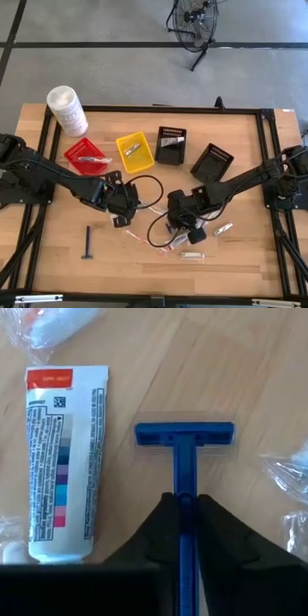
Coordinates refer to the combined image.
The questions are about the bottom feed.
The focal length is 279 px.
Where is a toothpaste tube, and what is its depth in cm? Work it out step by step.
Position in the image: (56, 462)
Edges: (28, 464), (100, 464)
Size in pixels = 100 − 28 = 72 px
Actual size ≈ 2.8 cm
Depth = focal length × actual size ÷ size in pixels = 279 × 2.8 ÷ 72 = 10.8 cm
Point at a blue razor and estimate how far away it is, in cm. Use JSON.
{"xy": [183, 443], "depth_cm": 11.5}
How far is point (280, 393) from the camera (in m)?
0.123
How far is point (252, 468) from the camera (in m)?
0.121
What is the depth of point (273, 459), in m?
0.121
